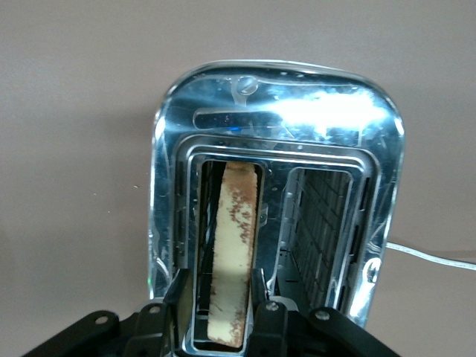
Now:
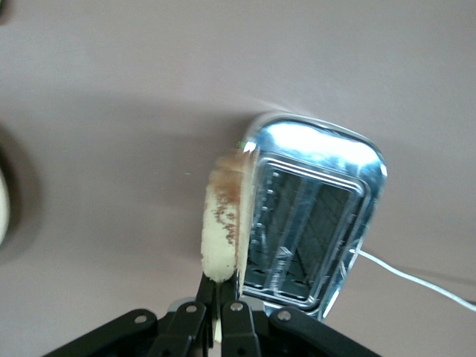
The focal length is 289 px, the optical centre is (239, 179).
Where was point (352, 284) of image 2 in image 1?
[384, 285]
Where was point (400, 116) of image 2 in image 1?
[404, 50]
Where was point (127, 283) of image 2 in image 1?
hidden
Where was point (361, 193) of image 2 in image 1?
[366, 172]
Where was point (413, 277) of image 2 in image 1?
[461, 263]
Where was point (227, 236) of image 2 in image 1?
moved
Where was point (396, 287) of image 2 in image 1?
[441, 279]
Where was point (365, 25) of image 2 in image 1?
out of view
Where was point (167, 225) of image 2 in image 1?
[130, 256]
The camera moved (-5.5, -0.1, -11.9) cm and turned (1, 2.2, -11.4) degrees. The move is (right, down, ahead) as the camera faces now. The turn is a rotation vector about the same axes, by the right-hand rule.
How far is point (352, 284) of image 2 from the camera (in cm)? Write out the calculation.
In image 1: (384, 285)
Lens distortion: small
Without the rotation = (384, 285) rotated by (-1, -2.2, 11.4) degrees = (348, 314)
Parallax in y = 314 - 284 = 30 px
Pixels from centre = 314 - 179 = 135 px
Depth = (focal length · move down - pixels from centre · move ahead) / parallax = (289 · (-0.1) - 135 · (-11.9)) / 30 = (-28.9 - (-1606.5)) / 30 = 1577.6 / 30 = 52.6 cm
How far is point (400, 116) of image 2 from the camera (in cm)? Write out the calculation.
In image 1: (404, 50)
Lens distortion: small
Without the rotation = (404, 50) rotated by (-1, -2.2, 11.4) degrees = (410, 92)
Parallax in y = 92 - 116 = -24 px
Pixels from centre = 92 - 179 = -87 px
Depth = (focal length · move down - pixels from centre · move ahead) / parallax = (289 · (-0.1) - (-87) · (-11.9)) / (-24) = (-28.9 - 1035.3) / (-24) = -1064.2 / (-24) = 44.3 cm
